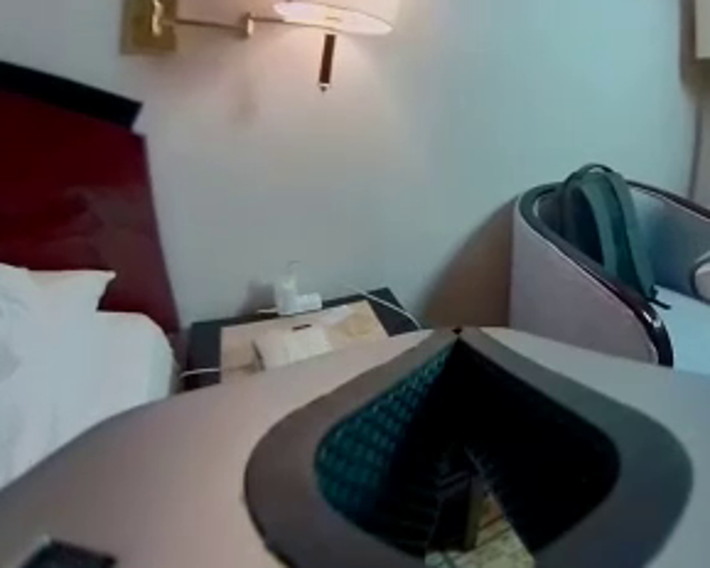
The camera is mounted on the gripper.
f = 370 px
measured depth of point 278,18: 26.7 in
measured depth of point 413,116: 34.2 in
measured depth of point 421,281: 44.1 in
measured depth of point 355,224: 38.2 in
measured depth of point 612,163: 46.5 in
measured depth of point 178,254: 34.8 in
